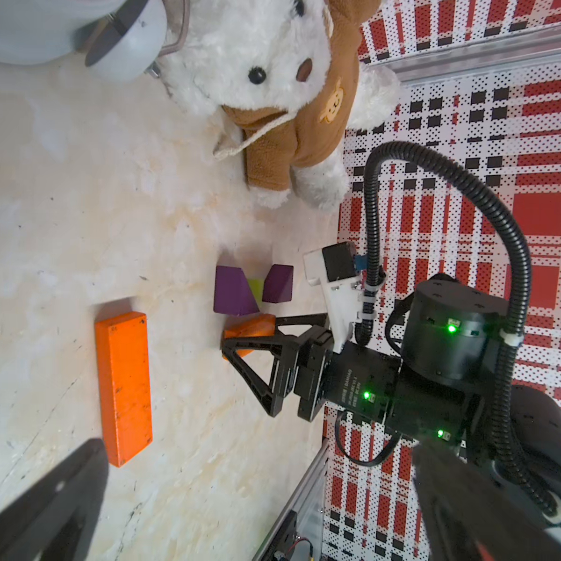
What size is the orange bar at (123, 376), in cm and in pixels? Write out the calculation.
Real size: about 9.2 cm
Edge pixels: (120, 315), (128, 460)
Size in pixels = sqrt((128 - 120)^2 + (460 - 315)^2) = 145 px
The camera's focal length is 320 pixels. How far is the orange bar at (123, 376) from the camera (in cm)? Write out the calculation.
Distance = focal length * real size / size in pixels = 320 * 9.2 / 145 = 20.3 cm
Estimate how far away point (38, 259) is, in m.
0.16
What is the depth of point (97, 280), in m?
0.19
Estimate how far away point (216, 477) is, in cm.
32.7
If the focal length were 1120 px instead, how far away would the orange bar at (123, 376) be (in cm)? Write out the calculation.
Distance = focal length * real size / size in pixels = 1120 * 9.2 / 145 = 71.1 cm
